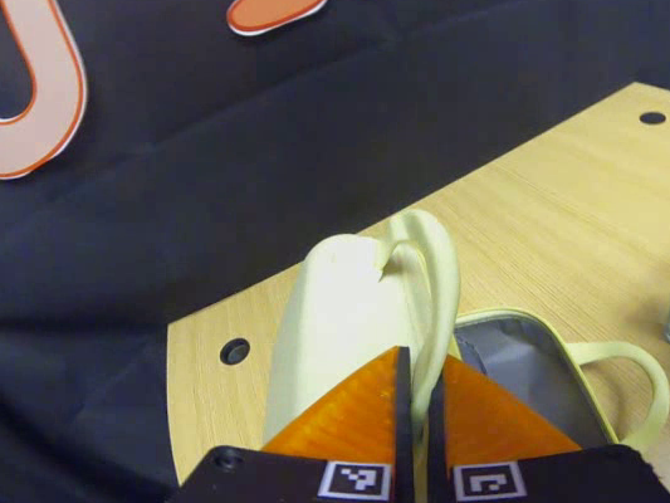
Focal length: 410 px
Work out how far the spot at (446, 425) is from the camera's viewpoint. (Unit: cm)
9.7 centimeters.

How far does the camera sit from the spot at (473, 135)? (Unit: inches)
24.4 inches.

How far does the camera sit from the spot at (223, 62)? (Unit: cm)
42.2 centimeters.

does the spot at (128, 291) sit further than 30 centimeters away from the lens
Yes.

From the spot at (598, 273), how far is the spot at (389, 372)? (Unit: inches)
17.1 inches.

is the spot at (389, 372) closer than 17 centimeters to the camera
Yes.

